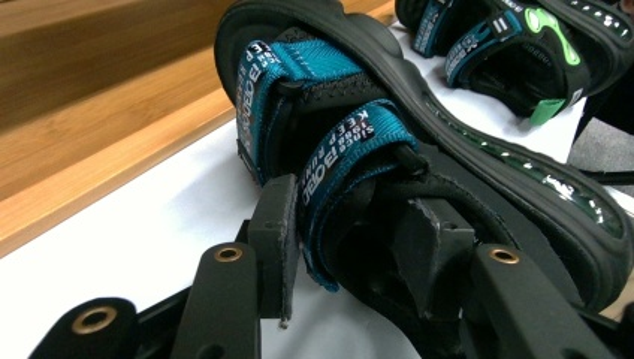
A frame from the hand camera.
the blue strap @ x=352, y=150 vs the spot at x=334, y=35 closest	The blue strap @ x=352, y=150
